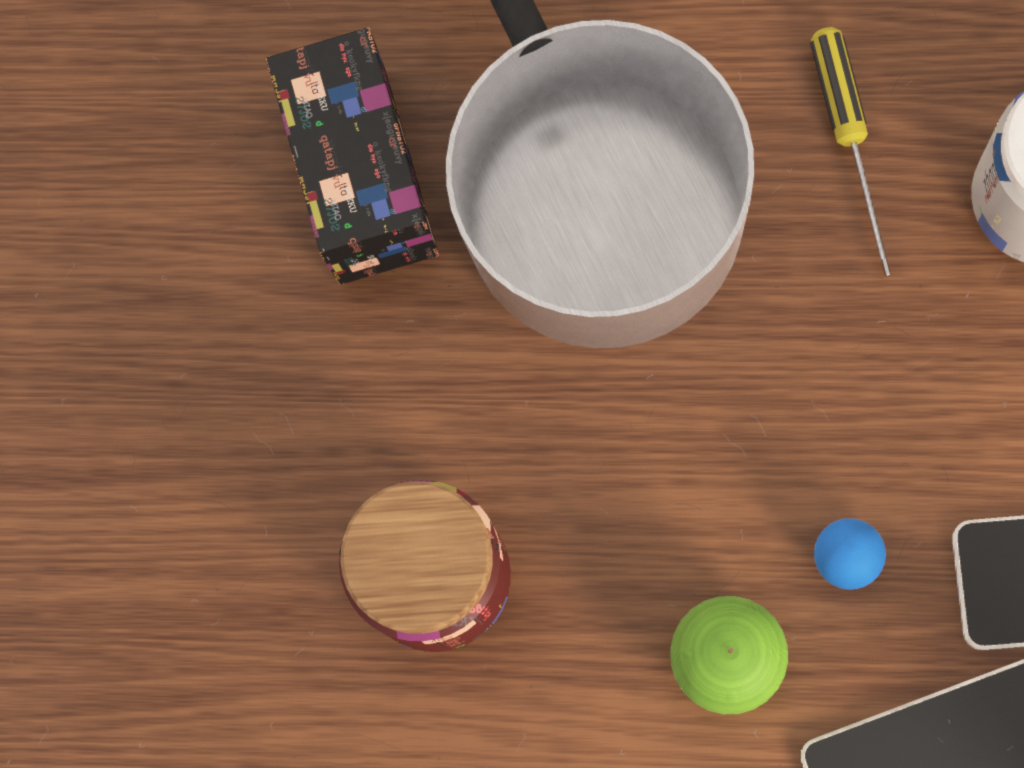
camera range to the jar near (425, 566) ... 1.15 m.
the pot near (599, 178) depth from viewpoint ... 1.29 m.
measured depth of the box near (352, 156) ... 1.23 m.
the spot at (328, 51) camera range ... 1.24 m.
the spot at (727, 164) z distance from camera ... 1.29 m.
